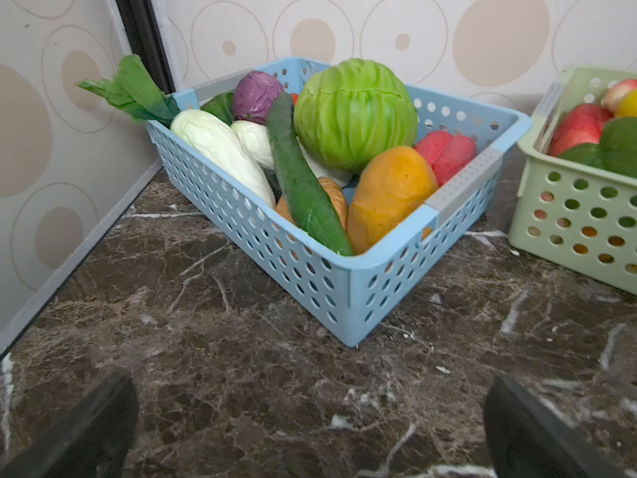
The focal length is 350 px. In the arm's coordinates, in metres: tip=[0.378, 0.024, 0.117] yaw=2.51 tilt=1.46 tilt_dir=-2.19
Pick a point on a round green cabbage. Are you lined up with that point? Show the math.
Round green cabbage: at (354, 115)
Going straight down, the gripper lands: below the picture
Error right in the picture ≈ 0.034 m
Error up in the picture ≈ 0.186 m
Picture right, in the arm's axes = (cos(yaw), sin(yaw)) = (cos(2.51), sin(2.51)) = (-0.807, 0.590)
Picture up, in the arm's axes = (-sin(yaw), cos(yaw)) = (-0.590, -0.807)
Move = error right * picture right + error up * picture up = 0.034 * (-0.807, 0.590) + 0.186 * (-0.590, -0.807) = (-0.137, -0.130) m
New position = tip + move = (0.378, 0.024) + (-0.137, -0.130) = (0.241, -0.106) m
Distance to move = sqrt((-0.137)^2 + (-0.130)^2) = 0.189 m
Lined up (within 0.02 m)? 0.189 >= 0.02, so no
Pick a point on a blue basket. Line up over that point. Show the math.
Blue basket: at (388, 277)
Going straight down, the gripper lands: below the picture
Error right in the picture ≈ 0.046 m
Error up in the picture ≈ 0.100 m
Picture right, in the arm's axes = (cos(yaw), sin(yaw)) = (cos(2.51), sin(2.51)) = (-0.807, 0.590)
Picture up, in the arm's axes = (-sin(yaw), cos(yaw)) = (-0.590, -0.807)
Move = error right * picture right + error up * picture up = 0.046 * (-0.807, 0.590) + 0.100 * (-0.590, -0.807) = (-0.096, -0.054) m
New position = tip + move = (0.378, 0.024) + (-0.096, -0.054) = (0.282, -0.030) m
Distance to move = sqrt((-0.096)^2 + (-0.054)^2) = 0.110 m
Lined up already (within 0.02 m)? 0.110 >= 0.02, so no
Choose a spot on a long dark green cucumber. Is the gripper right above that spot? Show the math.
Long dark green cucumber: at (301, 177)
Going straight down, the gripper lands: below the picture
Error right in the picture ≈ -0.005 m
Error up in the picture ≈ 0.155 m
Picture right, in the arm's axes = (cos(yaw), sin(yaw)) = (cos(2.51), sin(2.51)) = (-0.807, 0.590)
Picture up, in the arm's axes = (-sin(yaw), cos(yaw)) = (-0.590, -0.807)
Move = error right * picture right + error up * picture up = -0.005 * (-0.807, 0.590) + 0.155 * (-0.590, -0.807) = (-0.087, -0.128) m
New position = tip + move = (0.378, 0.024) + (-0.087, -0.128) = (0.291, -0.104) m
Distance to move = sqrt((-0.087)^2 + (-0.128)^2) = 0.155 m
Lined up (within 0.02 m)? 0.155 >= 0.02, so no
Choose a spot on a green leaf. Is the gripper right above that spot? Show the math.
Green leaf: at (138, 94)
Going straight down, the gripper lands: below the picture
Error right in the picture ≈ -0.153 m
Error up in the picture ≈ 0.266 m
Picture right, in the arm's axes = (cos(yaw), sin(yaw)) = (cos(2.51), sin(2.51)) = (-0.807, 0.590)
Picture up, in the arm's axes = (-sin(yaw), cos(yaw)) = (-0.590, -0.807)
Move = error right * picture right + error up * picture up = -0.153 * (-0.807, 0.590) + 0.266 * (-0.590, -0.807) = (-0.033, -0.305) m
New position = tip + move = (0.378, 0.024) + (-0.033, -0.305) = (0.345, -0.281) m
Distance to move = sqrt((-0.033)^2 + (-0.305)^2) = 0.307 m
Lined up (within 0.02 m)? 0.307 >= 0.02, so no
